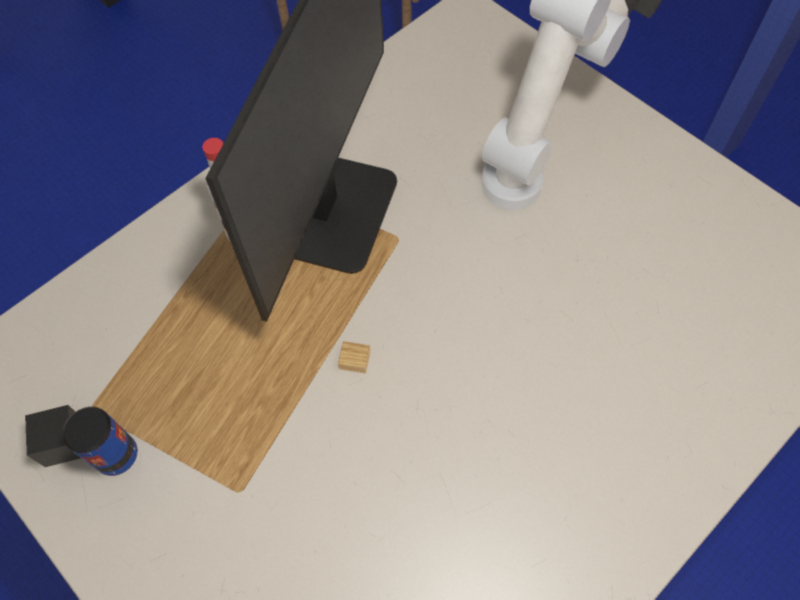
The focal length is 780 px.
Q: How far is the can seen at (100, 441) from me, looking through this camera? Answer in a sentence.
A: The distance from the camera to the can seen at (100, 441) is 105.2 cm.
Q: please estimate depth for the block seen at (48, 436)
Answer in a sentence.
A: In camera coordinates, the block seen at (48, 436) has a depth of 112.0 cm.
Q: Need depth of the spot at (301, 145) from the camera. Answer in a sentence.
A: Relative to the camera, the spot at (301, 145) sits at a depth of 108.5 cm.
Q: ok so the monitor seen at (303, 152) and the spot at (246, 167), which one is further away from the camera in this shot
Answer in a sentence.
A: In this photo, of the monitor seen at (303, 152) and the spot at (246, 167), the more distant one is the monitor seen at (303, 152).
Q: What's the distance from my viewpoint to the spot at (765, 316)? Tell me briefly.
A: The spot at (765, 316) sits 125.2 cm from the camera.
